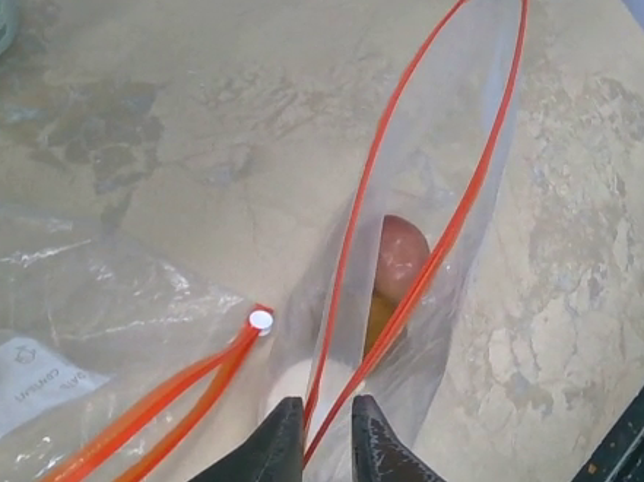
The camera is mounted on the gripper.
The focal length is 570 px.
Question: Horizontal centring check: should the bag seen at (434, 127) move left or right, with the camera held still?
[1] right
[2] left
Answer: 2

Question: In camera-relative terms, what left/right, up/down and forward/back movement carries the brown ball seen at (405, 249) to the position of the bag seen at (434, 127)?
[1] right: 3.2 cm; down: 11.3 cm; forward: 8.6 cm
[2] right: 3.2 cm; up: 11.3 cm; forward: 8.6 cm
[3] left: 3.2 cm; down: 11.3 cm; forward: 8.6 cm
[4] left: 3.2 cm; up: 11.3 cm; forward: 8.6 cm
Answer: 2

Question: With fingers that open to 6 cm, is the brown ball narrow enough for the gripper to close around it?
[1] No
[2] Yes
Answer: 2

